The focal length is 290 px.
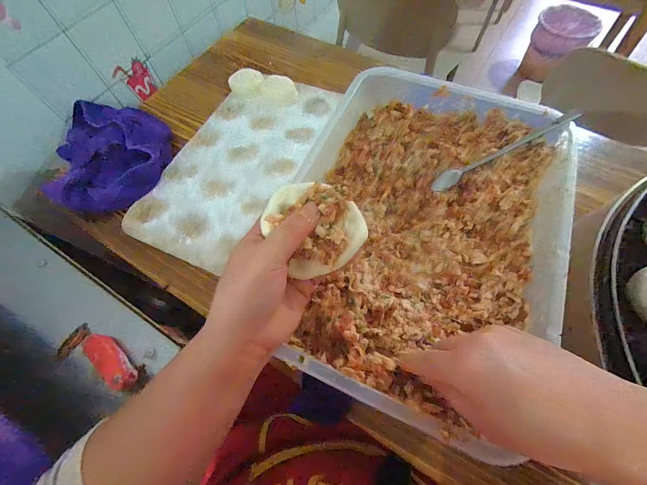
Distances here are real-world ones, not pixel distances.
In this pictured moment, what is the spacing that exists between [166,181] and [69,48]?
0.274 metres

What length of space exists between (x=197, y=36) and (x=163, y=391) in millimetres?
741

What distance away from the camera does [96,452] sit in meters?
0.209

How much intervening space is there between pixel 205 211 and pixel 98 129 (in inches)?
8.23

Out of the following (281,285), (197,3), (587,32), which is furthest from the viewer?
(587,32)

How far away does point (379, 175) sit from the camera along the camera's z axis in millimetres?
372

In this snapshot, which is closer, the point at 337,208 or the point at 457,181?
the point at 337,208

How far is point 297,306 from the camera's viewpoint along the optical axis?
0.230m

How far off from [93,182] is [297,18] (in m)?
0.796

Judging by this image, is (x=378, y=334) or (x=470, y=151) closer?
(x=378, y=334)

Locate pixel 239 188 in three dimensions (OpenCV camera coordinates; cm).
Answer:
(-13.5, -8.8, 46.3)

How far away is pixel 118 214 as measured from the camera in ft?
1.489

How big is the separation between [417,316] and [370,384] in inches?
3.31

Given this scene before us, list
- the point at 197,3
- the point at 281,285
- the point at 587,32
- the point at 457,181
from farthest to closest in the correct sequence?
the point at 587,32
the point at 197,3
the point at 457,181
the point at 281,285

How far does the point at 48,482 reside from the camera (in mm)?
210

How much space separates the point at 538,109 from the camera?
0.342m

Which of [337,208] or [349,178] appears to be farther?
[349,178]

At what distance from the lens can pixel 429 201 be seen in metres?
0.358

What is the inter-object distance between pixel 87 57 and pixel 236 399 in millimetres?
630

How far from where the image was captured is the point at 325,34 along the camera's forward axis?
0.984 metres

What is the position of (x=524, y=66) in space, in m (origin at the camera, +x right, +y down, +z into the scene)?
(1.183, -1.041, 1.686)

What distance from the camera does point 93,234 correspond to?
448 mm

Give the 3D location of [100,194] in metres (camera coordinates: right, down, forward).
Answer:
(-0.344, -0.075, 0.442)
